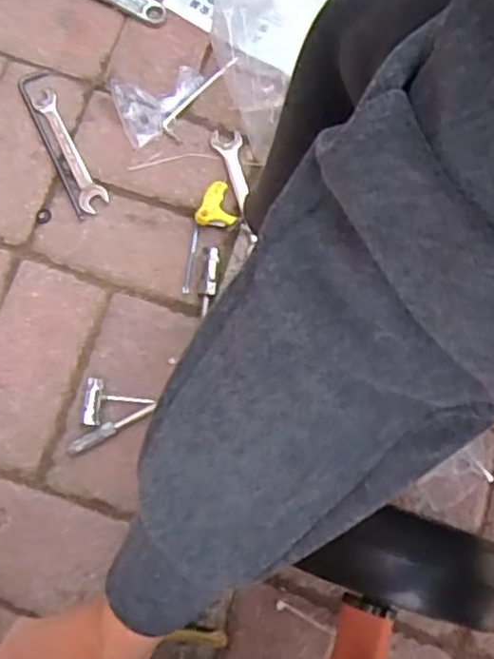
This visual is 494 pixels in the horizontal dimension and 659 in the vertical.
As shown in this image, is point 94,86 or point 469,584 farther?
point 94,86

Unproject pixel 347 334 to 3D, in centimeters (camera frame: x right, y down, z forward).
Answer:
(3.7, 0.1, 25.2)

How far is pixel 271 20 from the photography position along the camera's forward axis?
697 millimetres

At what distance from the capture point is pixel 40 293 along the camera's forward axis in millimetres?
642

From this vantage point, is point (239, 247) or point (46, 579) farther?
point (239, 247)

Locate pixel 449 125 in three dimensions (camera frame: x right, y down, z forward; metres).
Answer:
(0.061, -0.062, 0.203)

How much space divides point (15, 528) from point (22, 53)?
18.80 inches

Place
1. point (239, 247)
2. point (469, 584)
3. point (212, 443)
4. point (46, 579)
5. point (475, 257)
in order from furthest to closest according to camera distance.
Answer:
1. point (239, 247)
2. point (46, 579)
3. point (469, 584)
4. point (212, 443)
5. point (475, 257)

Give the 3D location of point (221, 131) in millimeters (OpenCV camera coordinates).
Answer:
(-26, -208, 690)

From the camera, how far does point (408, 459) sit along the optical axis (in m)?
0.30

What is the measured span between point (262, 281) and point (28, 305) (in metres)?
0.43

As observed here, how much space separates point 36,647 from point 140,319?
33.2cm

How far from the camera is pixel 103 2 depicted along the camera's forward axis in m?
0.69

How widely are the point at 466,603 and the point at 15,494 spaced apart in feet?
1.24

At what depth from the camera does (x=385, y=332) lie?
24.9 cm

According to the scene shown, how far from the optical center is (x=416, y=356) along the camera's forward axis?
25.2 centimetres

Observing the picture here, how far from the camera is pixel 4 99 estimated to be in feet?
2.19

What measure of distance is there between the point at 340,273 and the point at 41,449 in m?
0.45

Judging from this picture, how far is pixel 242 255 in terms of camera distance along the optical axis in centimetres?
67.1

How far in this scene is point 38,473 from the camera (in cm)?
61.2

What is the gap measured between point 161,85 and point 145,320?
252mm

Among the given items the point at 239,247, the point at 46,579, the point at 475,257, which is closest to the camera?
the point at 475,257

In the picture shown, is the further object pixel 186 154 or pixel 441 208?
pixel 186 154
